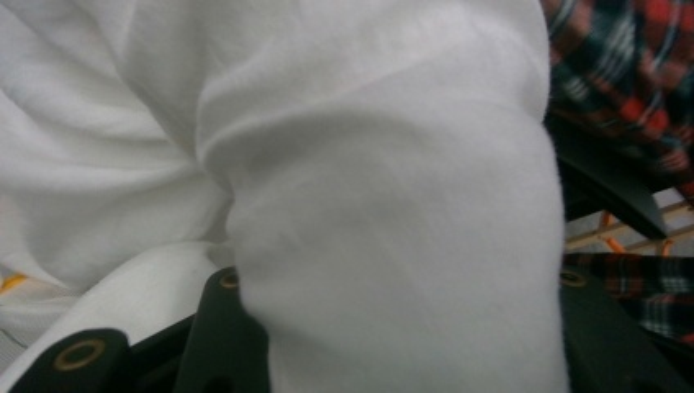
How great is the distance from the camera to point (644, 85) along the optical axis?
0.235 m

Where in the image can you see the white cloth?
[369, 164]

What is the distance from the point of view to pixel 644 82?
23.3cm
